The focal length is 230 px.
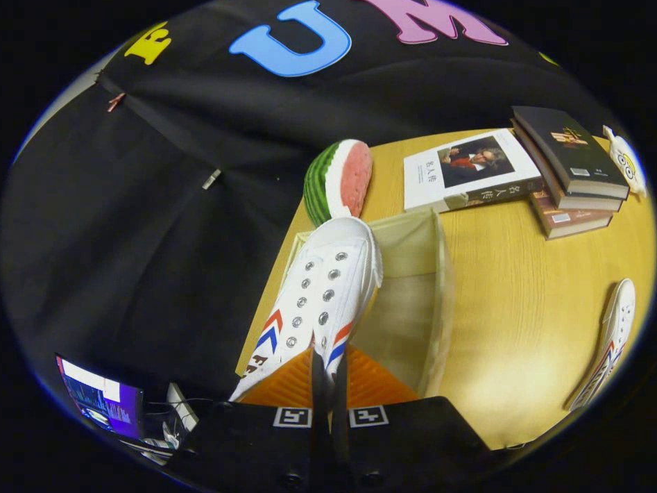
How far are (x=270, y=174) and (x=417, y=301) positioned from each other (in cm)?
87.5

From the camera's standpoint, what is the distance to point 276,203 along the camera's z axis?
1.05m

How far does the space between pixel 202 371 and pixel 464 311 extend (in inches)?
35.05

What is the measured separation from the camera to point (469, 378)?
0.22m

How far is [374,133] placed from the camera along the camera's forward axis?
679 millimetres

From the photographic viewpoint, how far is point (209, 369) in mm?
669

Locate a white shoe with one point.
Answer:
(324, 288)

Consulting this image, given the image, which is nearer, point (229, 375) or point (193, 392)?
point (193, 392)

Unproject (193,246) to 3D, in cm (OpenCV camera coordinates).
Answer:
(-53.7, -0.7, 79.3)

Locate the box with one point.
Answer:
(438,274)

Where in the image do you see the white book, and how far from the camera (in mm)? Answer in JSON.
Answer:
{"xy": [470, 171], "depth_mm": 336}

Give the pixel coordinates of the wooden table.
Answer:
(525, 309)

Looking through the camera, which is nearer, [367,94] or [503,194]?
[503,194]

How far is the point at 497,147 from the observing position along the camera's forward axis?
0.30m

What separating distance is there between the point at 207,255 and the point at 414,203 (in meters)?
0.79

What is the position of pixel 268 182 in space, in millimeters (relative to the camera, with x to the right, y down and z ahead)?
(-274, -340, 985)

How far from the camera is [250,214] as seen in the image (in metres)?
1.02

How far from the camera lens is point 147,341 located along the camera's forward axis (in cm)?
55.7

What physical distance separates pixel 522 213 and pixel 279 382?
444 millimetres

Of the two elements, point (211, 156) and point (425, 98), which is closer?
point (425, 98)

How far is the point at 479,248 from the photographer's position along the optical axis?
322mm
